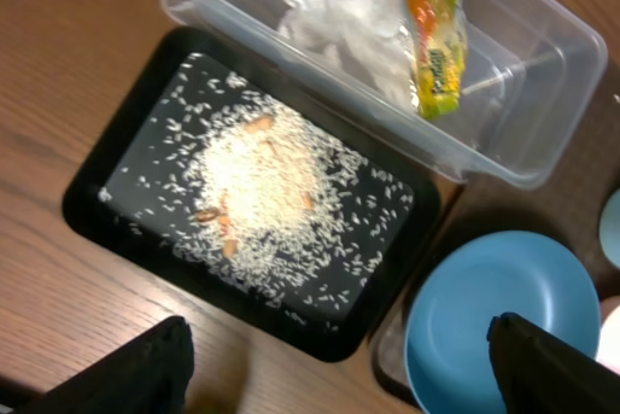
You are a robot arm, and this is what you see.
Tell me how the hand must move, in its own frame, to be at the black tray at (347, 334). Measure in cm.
right by 0.9 centimetres, then down by 21.2 centimetres, then forward by 21.0 centimetres
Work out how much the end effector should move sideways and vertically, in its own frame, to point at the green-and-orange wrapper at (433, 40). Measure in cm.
right by 8.0 centimetres, then up by 4.6 centimetres
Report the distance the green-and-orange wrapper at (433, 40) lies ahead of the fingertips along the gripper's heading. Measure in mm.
about 282 millimetres
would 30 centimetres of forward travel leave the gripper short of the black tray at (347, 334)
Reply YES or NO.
NO
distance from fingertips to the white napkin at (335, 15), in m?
about 0.305 metres
